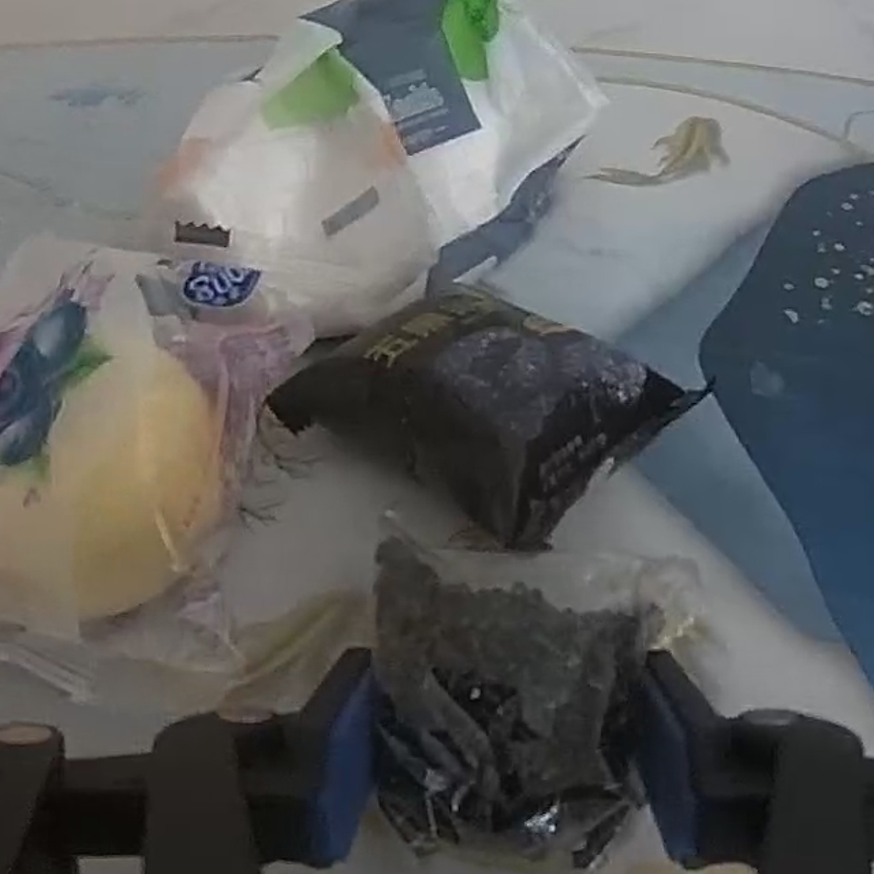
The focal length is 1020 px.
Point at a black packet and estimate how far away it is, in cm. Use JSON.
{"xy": [493, 404], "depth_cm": 17.5}
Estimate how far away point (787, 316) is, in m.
0.243
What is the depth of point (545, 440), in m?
0.172
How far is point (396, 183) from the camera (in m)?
0.205
